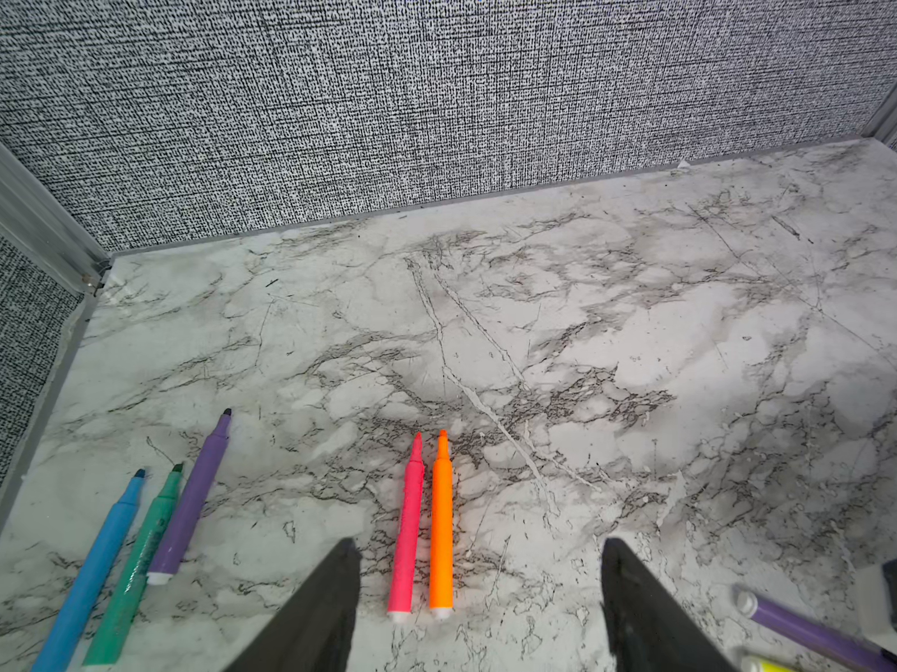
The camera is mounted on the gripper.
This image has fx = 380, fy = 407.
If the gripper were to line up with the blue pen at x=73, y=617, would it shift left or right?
left
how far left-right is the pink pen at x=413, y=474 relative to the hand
4.8 cm to the left to line up with the pink pen at x=413, y=474.
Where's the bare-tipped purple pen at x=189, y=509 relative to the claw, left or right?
My answer: left.
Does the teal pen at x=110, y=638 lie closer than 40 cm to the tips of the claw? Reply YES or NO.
YES
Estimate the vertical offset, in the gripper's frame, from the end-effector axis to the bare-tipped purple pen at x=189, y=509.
For the arm to point straight at the bare-tipped purple pen at x=189, y=509, its up/down shift in the gripper's frame is 13.9 cm down.
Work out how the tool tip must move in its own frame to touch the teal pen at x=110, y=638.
In the end effector's own frame, reaching the teal pen at x=110, y=638 takes a move of 23.0 cm to the left, 17.4 cm down and 7.0 cm forward.
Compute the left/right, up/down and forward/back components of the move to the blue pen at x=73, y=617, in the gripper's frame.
Measured from the fingertips in the tool frame, the blue pen at x=73, y=617 lies 25.8 cm to the left, 16.7 cm down and 7.8 cm forward.
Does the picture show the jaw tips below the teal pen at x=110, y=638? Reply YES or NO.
NO.
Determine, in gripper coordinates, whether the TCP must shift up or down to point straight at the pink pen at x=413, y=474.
In the end effector's frame, pointing straight at the pink pen at x=413, y=474 requires the gripper to move down.
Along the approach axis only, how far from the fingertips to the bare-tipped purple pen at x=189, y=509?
13.2 cm more.
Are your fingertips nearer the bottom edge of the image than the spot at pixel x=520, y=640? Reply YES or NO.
NO.
